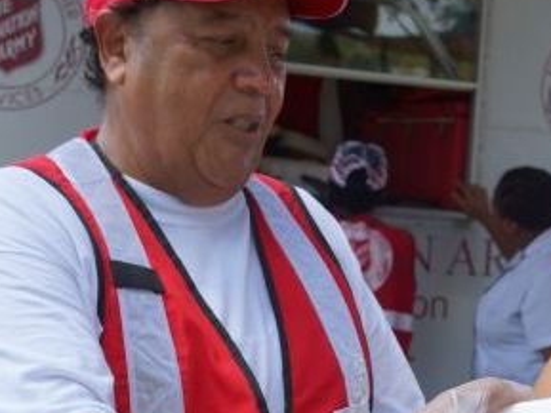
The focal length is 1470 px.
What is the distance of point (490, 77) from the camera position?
5619 millimetres

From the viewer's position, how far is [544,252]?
5.47 metres

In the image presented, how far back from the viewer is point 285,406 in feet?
5.45

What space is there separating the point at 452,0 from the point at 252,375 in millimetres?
4176

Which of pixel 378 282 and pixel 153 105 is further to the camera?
pixel 378 282

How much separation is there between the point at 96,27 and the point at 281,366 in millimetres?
485

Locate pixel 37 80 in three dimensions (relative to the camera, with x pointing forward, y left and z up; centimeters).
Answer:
(474, 75, 40)

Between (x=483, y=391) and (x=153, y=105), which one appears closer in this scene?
(x=483, y=391)

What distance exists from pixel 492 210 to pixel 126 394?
414cm

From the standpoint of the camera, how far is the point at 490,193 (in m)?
5.66

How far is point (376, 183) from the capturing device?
5.63m

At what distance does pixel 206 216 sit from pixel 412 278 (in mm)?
3708

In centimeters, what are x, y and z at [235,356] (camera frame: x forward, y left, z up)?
(164, 4, -17)

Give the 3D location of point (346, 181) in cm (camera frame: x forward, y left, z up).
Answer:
(557, -27, 9)

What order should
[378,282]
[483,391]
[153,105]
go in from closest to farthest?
[483,391] < [153,105] < [378,282]

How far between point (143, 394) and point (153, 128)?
37 centimetres

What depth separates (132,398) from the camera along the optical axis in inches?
61.3

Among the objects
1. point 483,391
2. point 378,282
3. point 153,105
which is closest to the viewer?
point 483,391

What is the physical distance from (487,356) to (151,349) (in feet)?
13.5

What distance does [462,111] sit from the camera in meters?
5.77

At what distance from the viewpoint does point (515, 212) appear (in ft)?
17.9

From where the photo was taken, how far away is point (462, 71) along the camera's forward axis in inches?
222
